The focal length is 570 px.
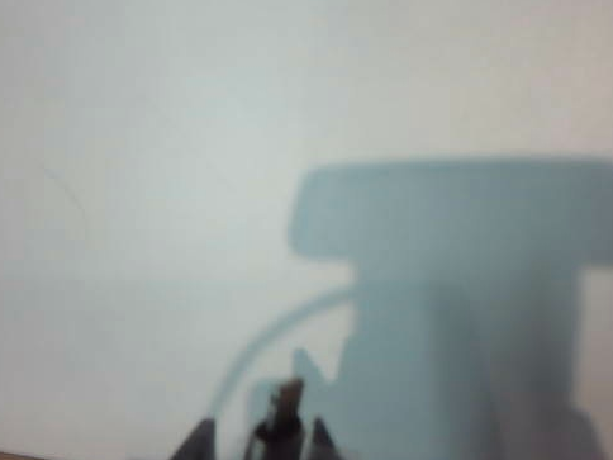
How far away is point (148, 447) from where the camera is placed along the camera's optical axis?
189 mm

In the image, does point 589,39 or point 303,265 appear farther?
point 303,265

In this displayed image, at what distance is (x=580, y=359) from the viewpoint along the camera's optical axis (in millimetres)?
136

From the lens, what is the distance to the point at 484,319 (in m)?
0.14

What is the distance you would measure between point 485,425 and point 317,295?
5.4 cm

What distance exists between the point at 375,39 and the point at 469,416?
0.323 feet

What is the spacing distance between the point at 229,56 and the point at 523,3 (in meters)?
0.08

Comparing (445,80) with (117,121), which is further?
(117,121)

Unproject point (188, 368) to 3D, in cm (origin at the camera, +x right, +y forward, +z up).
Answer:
(-3.6, 17.9, -4.2)

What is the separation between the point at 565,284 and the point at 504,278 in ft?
0.04

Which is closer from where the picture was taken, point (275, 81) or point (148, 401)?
point (275, 81)

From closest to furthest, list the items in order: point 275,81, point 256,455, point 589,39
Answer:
point 256,455 < point 589,39 < point 275,81

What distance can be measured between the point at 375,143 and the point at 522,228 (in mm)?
41

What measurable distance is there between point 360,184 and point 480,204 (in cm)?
3.1

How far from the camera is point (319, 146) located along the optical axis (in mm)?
152

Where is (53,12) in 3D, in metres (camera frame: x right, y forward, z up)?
(-0.078, 0.177, 0.067)

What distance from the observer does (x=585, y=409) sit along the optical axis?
138mm

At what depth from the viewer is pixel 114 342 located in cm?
18.8

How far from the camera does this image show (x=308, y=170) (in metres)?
0.15

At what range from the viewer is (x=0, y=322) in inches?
8.09

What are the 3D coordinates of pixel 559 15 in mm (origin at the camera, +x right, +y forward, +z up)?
(56, 126, 48)

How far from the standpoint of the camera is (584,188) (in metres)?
0.13

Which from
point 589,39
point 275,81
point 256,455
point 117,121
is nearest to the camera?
point 256,455
